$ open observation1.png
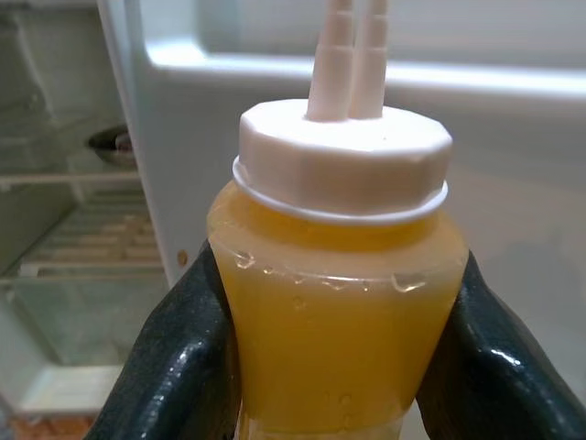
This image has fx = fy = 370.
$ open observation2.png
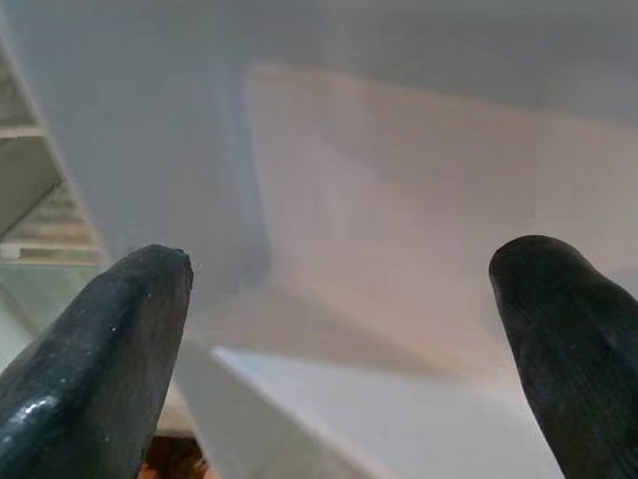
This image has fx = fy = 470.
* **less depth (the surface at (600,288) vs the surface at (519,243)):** surface at (600,288)
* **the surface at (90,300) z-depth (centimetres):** 6.8
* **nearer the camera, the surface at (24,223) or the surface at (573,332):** surface at (573,332)
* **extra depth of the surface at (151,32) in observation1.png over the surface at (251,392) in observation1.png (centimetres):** 13.8
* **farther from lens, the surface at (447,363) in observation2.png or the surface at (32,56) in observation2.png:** surface at (447,363) in observation2.png
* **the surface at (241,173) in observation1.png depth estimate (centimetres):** 6.4
